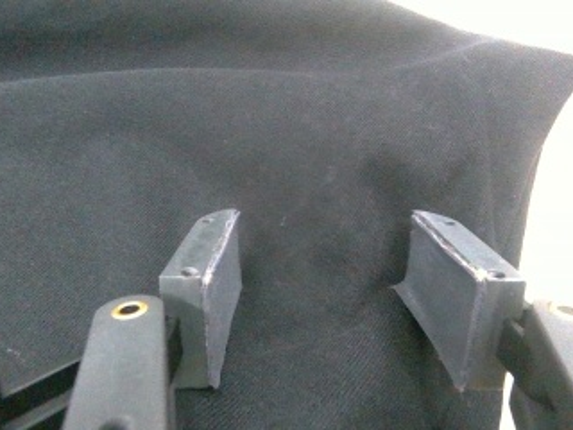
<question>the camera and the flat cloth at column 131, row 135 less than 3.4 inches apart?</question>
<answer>No.</answer>
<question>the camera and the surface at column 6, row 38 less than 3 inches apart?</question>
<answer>No.</answer>
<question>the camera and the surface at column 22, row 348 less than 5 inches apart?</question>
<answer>Yes.</answer>
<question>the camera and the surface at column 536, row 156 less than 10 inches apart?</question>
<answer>Yes.</answer>
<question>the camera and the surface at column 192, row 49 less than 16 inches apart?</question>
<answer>Yes.</answer>
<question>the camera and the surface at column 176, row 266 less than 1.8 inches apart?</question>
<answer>No.</answer>
